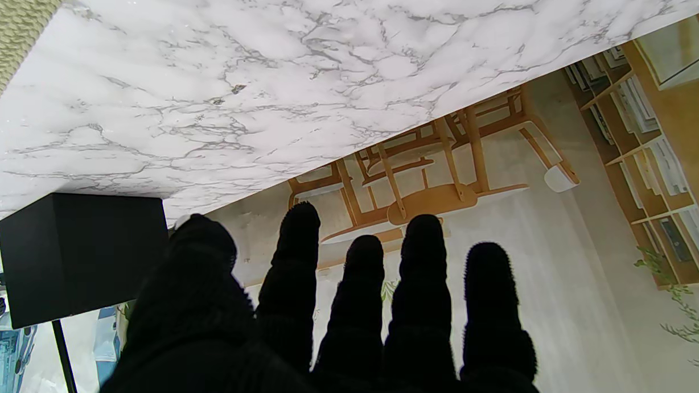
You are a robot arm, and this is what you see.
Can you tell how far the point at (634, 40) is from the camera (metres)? about 0.578m
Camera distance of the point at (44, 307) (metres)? about 0.360m
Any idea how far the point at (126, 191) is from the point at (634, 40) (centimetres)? about 88.8cm
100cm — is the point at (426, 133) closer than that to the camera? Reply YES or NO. YES
